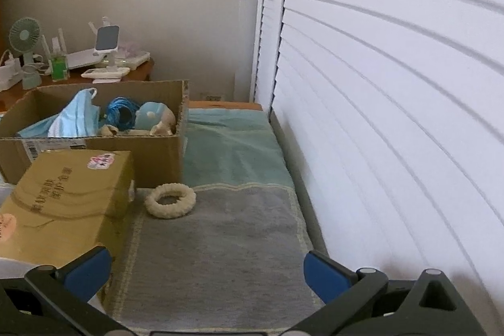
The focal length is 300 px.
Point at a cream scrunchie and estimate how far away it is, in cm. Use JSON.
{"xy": [175, 210], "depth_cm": 26.9}
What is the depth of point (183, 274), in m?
0.22
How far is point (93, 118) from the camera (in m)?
0.31
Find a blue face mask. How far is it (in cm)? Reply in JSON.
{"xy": [76, 120], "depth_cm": 29.0}
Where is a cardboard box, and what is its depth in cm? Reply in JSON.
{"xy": [157, 155], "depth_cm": 27.9}
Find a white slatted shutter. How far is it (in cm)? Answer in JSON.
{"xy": [405, 117], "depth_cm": 14.6}
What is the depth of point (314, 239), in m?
0.29
